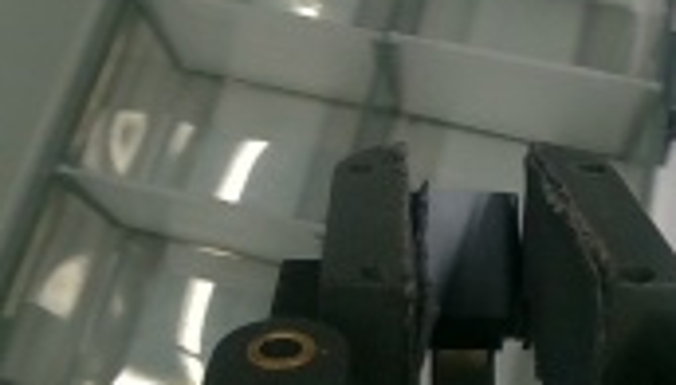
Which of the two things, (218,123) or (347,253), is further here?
(218,123)

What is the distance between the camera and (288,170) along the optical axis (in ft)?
0.768

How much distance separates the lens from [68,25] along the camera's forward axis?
0.838 ft

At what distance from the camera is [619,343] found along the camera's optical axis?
72 millimetres

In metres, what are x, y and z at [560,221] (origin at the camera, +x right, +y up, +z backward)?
(0.022, -0.003, -0.083)

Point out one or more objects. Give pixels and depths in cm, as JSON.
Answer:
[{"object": "small dark block", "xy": [469, 280], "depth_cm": 9.0}]

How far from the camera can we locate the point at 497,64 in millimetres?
194

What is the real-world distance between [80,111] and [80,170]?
1.7cm

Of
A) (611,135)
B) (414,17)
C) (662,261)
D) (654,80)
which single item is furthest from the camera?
(414,17)

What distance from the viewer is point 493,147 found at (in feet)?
0.752

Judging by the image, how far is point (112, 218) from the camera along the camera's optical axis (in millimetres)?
222

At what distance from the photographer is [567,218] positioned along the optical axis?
0.268 feet

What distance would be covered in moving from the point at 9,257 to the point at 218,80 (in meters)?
0.079

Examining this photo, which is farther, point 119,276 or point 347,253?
point 119,276

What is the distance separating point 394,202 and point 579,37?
167 millimetres

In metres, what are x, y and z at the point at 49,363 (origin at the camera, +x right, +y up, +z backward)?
(-0.073, -0.043, -0.223)

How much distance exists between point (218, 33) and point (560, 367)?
0.160 meters

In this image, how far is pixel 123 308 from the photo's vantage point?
0.226 meters
